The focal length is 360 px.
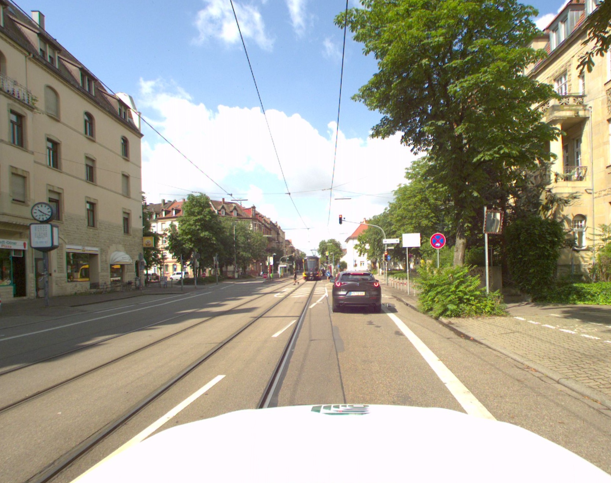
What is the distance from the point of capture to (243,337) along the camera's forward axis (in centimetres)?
827

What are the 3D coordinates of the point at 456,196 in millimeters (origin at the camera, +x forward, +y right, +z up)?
(11720, 5100, 1486)

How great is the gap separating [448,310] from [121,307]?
17.1 meters

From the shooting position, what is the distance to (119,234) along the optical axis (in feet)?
109

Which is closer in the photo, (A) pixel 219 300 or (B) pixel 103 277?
(A) pixel 219 300

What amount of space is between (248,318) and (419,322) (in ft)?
17.9

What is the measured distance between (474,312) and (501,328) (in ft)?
6.86

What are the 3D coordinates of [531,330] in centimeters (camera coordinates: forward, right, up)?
(786, 537, -207)

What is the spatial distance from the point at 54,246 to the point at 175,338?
1390 centimetres

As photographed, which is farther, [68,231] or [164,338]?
[68,231]

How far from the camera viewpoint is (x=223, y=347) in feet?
24.1

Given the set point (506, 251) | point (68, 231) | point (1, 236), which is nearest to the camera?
point (506, 251)

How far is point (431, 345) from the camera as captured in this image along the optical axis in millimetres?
6893

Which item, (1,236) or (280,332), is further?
(1,236)

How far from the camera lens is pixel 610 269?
14.2 meters

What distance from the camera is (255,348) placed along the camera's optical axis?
7018mm

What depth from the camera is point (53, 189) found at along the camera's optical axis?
25.7 meters

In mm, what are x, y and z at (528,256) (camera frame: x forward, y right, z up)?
(12580, 8336, -569)

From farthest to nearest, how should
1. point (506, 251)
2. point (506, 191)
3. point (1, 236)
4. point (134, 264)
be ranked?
point (134, 264) → point (1, 236) → point (506, 191) → point (506, 251)

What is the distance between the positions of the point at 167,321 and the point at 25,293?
1647 centimetres

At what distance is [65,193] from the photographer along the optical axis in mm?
26801

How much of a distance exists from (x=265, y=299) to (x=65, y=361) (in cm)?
1297

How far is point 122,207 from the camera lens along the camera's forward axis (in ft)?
112
